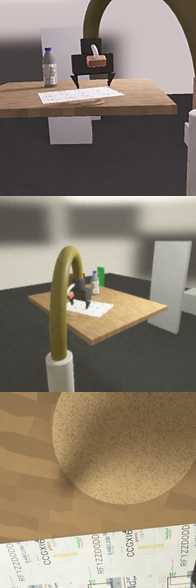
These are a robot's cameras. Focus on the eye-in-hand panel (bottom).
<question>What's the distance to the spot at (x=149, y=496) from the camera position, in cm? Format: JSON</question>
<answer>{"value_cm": 13.0}</answer>
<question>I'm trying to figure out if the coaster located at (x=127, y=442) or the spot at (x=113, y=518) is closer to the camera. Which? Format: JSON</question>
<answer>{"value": "coaster located at (x=127, y=442)"}</answer>
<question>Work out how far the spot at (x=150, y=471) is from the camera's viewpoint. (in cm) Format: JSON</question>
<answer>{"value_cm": 12.4}</answer>
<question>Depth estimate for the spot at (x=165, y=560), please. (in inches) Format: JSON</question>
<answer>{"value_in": 6.1}</answer>
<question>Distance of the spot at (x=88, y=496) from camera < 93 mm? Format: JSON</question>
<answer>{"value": false}</answer>
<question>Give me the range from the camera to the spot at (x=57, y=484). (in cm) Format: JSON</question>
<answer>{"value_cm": 13.1}</answer>
